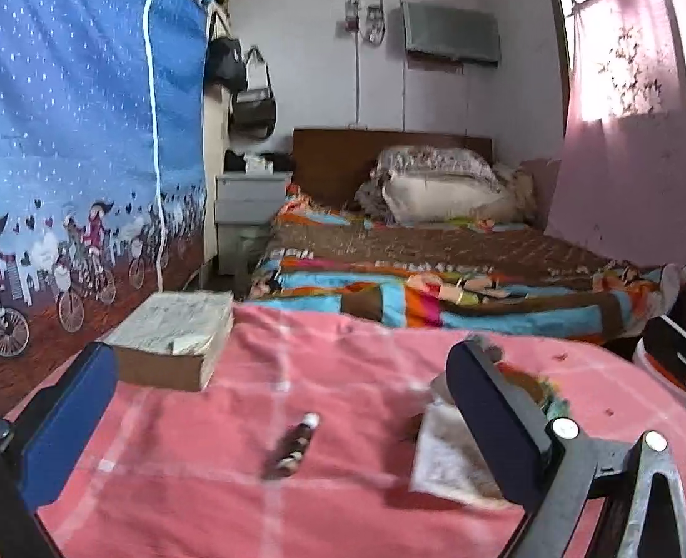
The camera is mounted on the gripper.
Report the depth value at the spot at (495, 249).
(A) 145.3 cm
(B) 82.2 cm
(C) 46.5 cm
A
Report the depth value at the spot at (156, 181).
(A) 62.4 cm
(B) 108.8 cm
B
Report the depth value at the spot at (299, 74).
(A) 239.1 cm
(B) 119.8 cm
A
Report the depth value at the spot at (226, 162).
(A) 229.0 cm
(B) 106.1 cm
A
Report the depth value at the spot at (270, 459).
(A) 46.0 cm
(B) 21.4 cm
B
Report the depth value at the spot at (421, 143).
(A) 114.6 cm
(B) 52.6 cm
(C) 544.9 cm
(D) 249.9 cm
D
